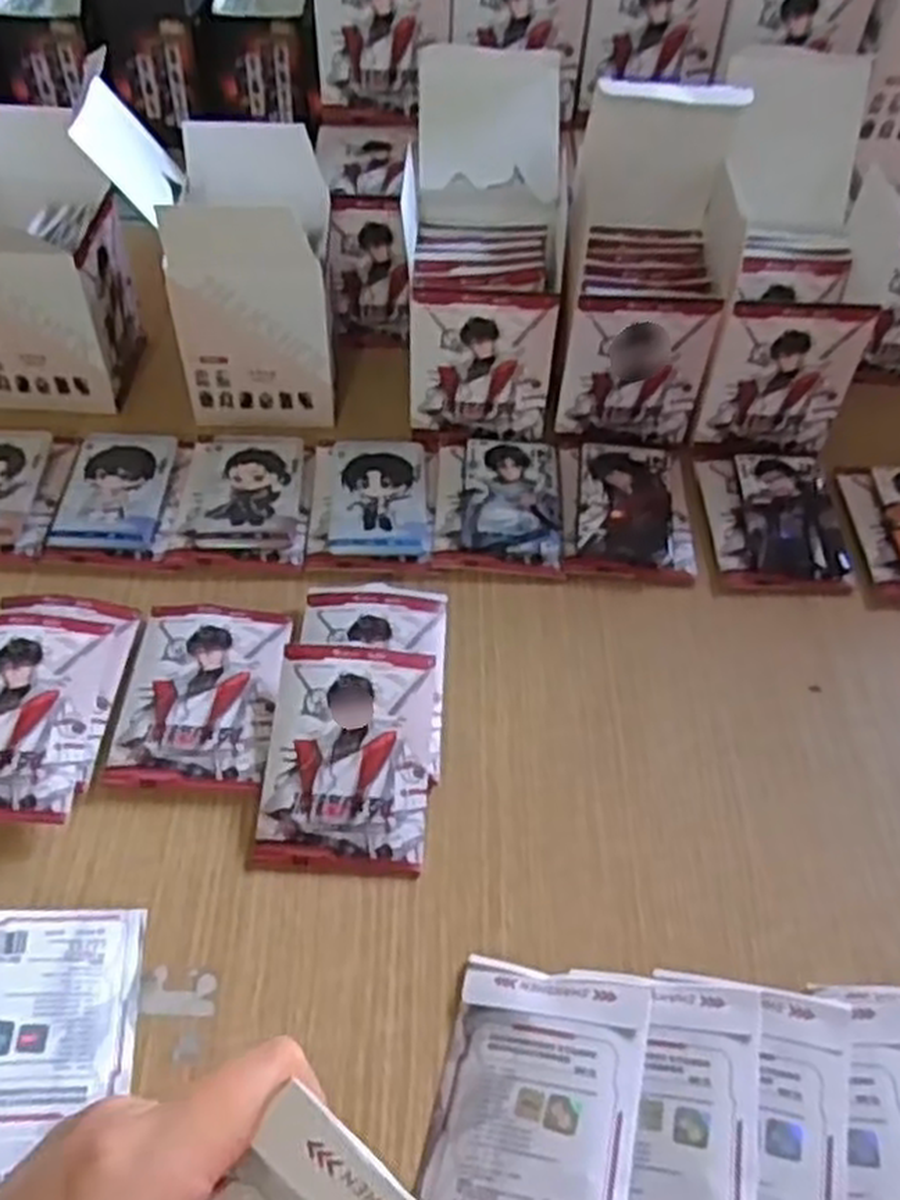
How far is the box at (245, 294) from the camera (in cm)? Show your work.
Opposite edges: (242, 122), (249, 428)
Physical size ≈ 18.1 cm
Size in pixels = √((249 - 242)² + (428 - 122)²) = 306 px
Focal length ≈ 960 px
Depth = focal length · physical size / size in pixels = 960 · 18.1 / 306 = 56.8 cm
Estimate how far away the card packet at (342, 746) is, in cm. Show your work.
Opposite edges: (342, 647), (342, 872)
Physical size ≈ 10.2 cm
Size in pixels = 872 - 647 = 225 px
Depth = focal length · physical size / size in pixels = 960 · 10.2 / 225 = 43.5 cm
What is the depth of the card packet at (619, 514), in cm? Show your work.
Opposite edges: (628, 446), (628, 578)
Physical size ≈ 7.6 cm
Size in pixels = 578 - 446 = 132 px
Depth = focal length · physical size / size in pixels = 960 · 7.6 / 132 = 55.3 cm
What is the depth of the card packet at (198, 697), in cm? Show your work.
Opposite edges: (104, 779), (290, 618)
Physical size ≈ 11.8 cm
Size in pixels = √((290 - 104)² + (779 - 618)²) = 246 px
Depth = focal length · physical size / size in pixels = 960 · 11.8 / 246 = 46.0 cm
